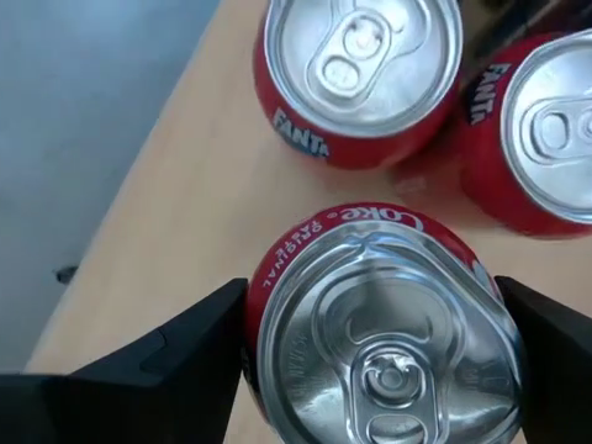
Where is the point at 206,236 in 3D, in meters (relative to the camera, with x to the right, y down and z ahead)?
(-0.052, 0.008, 0.240)

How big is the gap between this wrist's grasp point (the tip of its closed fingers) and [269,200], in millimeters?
136

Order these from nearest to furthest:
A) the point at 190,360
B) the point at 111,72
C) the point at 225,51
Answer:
the point at 190,360 → the point at 225,51 → the point at 111,72

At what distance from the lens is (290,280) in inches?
3.23

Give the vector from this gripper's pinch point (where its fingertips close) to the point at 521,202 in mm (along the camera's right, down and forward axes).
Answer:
(47, -26, 0)

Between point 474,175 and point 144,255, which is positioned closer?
point 474,175

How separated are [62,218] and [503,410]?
1.416 m

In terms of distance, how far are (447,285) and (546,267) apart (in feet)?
1.191

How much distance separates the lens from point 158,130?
0.236 meters

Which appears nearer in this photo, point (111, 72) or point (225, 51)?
point (225, 51)

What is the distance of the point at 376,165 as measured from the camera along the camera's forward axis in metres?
0.124

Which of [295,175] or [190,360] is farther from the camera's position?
[295,175]

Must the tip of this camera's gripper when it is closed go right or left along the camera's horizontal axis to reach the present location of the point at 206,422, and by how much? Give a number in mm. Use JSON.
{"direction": "left", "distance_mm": 33}

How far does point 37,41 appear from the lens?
4.201 feet

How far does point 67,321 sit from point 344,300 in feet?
0.731

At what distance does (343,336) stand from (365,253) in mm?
17

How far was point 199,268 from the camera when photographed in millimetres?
241

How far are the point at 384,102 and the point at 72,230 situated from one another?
4.458 ft

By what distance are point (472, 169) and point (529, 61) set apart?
33 mm

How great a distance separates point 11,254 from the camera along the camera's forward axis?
4.193 feet

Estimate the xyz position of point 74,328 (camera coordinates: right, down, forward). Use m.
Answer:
(-0.131, 0.063, 0.243)

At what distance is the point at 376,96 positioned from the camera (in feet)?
0.356

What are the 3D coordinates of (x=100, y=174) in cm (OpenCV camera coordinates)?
(-59.8, -14.6, 126.2)

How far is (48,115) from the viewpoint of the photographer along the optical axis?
4.178 ft

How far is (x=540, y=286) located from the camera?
370 millimetres

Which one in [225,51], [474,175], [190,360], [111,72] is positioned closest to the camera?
[190,360]

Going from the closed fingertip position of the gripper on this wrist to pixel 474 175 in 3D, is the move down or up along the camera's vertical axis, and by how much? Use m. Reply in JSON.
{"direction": "up", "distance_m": 0.034}
